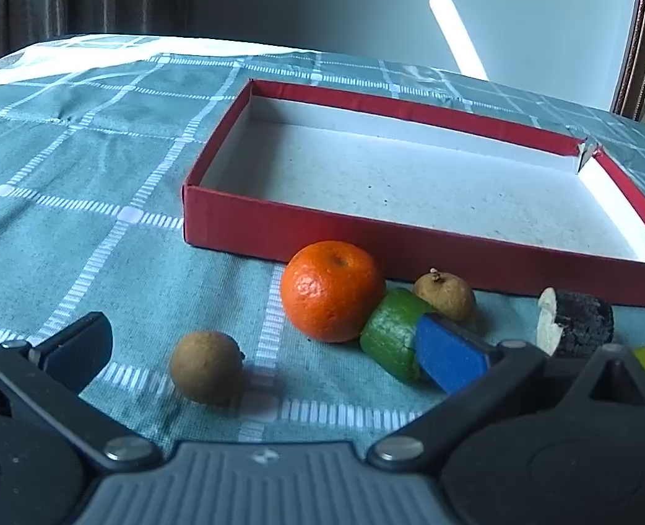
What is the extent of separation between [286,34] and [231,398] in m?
1.209

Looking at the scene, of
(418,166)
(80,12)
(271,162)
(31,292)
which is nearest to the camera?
(31,292)

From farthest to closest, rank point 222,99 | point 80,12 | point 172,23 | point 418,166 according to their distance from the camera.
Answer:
point 172,23 > point 80,12 > point 222,99 > point 418,166

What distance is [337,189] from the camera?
29.3cm

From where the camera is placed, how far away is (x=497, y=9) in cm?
97.7

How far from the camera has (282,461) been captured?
6.2 centimetres

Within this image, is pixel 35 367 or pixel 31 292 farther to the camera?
pixel 31 292

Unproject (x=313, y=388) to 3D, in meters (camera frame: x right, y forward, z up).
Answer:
(-0.003, 0.174, -0.048)

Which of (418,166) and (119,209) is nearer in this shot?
(119,209)

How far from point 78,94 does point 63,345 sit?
368mm

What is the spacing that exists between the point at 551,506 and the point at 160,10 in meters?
1.374

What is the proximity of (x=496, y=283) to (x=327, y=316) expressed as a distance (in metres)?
0.101

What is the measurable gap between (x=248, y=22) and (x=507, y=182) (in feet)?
3.557

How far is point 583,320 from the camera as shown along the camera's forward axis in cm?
18.2

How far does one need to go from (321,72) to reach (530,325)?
391mm

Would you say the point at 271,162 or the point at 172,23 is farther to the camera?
the point at 172,23

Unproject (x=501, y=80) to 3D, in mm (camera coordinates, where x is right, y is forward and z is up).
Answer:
(479, 1077, 454)

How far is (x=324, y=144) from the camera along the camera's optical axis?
34.5 cm

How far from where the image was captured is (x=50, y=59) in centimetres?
46.6

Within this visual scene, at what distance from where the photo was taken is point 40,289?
18.3 cm

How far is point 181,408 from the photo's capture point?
154 millimetres

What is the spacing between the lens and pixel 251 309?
20.2cm

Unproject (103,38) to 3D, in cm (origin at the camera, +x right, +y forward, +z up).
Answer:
(-32.6, 57.8, 33.3)
